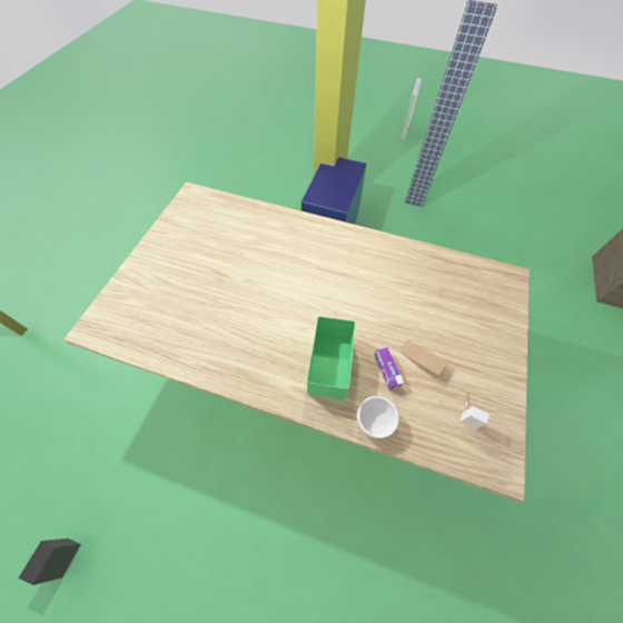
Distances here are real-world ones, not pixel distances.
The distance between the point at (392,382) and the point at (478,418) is 273 mm.
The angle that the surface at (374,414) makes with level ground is 0°.
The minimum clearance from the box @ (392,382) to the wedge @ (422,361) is 46 mm.
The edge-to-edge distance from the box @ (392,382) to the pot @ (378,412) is 54 mm.
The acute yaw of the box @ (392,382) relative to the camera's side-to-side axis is 73°.
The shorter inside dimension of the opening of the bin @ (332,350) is 127 mm.
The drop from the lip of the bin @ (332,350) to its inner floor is 121 mm.
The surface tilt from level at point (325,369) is 0°.
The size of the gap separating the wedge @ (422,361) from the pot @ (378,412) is 194 mm.
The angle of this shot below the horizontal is 60°.
